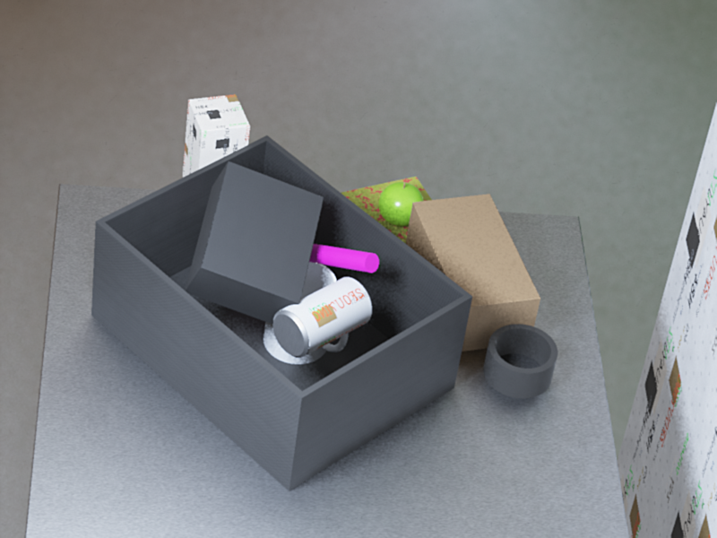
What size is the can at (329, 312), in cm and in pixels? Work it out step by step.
Physical span ≈ 13.3 cm
Opposite edges: (277, 341), (367, 293)
Apparent span = √((367 − 277)² + (341 − 293)²) = 102 px
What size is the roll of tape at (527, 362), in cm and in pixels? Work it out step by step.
Physical span ≈ 9.1 cm
Opposite edges: (487, 352), (553, 369)
Apparent span = √((553 − 487)² + (369 − 352)²) = 68 px
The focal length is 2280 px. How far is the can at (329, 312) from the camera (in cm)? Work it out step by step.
Depth = focal length × physical span ÷ apparent span = 2280 × 13.3 ÷ 102 = 297.3 cm
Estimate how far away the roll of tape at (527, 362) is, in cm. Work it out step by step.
Depth = focal length × physical span ÷ apparent span = 2280 × 9.1 ÷ 68 = 305.1 cm
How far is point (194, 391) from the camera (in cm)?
296.7
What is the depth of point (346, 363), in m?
3.070
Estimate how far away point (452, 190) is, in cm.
455.3
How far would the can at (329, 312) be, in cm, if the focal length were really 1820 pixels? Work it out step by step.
Depth = focal length × physical span ÷ apparent span = 1820 × 13.3 ÷ 102 = 237.3 cm
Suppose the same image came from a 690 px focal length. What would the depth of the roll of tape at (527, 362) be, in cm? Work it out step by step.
Depth = focal length × physical span ÷ apparent span = 690 × 9.1 ÷ 68 = 92.3 cm
